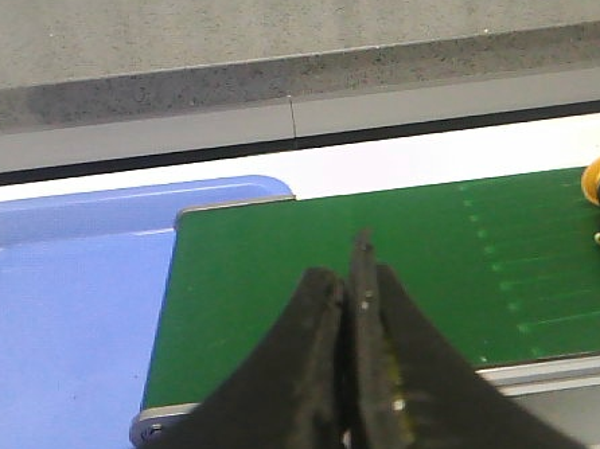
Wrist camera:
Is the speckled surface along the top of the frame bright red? No, it's grey.
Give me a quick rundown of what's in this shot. A blurry dark gripper in front of a green panel with a metallic rim, with a blue tray-like surface on the left, a speckled grey surface along the top and a partly cut-off yellow-orange object at the right edge.
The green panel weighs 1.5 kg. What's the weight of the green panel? 1.5 kg
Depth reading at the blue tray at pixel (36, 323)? The camera is 47.4cm from the blue tray at pixel (36, 323).
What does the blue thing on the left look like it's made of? It looks like plastic.
